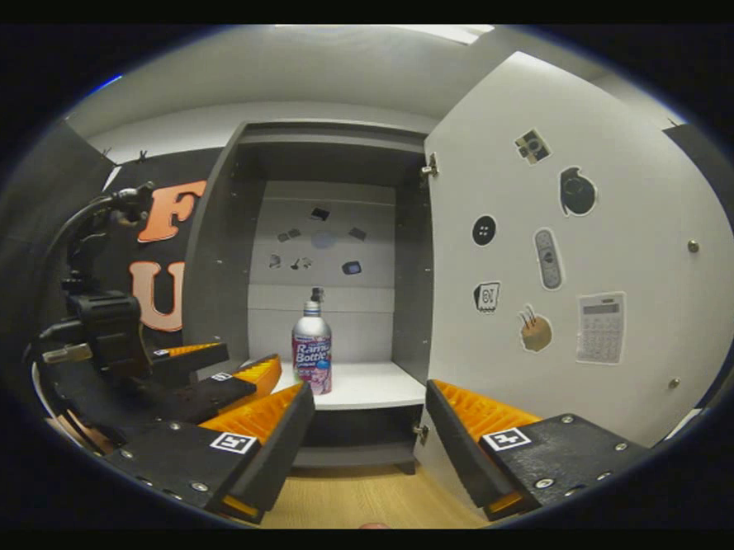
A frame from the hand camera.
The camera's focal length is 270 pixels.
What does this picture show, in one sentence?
A robot gripper with orange-lined fingers faces an open cabinet that holds a single bottle, with stickers on the door and the back panel.
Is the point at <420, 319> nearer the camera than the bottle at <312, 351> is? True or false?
false
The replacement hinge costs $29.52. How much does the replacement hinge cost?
The replacement hinge costs $29.52.
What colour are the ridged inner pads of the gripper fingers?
The ridged pads are orange.
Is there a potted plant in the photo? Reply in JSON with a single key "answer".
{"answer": "no"}
